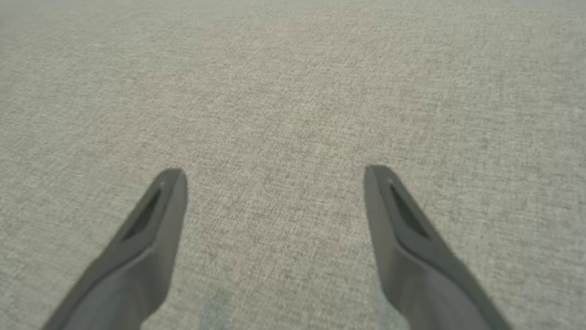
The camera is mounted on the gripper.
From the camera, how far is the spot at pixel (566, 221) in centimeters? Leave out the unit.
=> 13.6
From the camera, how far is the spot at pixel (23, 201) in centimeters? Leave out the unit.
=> 17.3
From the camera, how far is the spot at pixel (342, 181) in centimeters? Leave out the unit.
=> 15.9
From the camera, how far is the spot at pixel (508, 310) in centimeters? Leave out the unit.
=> 11.8
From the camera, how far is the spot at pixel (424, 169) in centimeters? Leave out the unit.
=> 15.8
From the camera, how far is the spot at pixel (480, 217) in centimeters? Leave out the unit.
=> 14.0
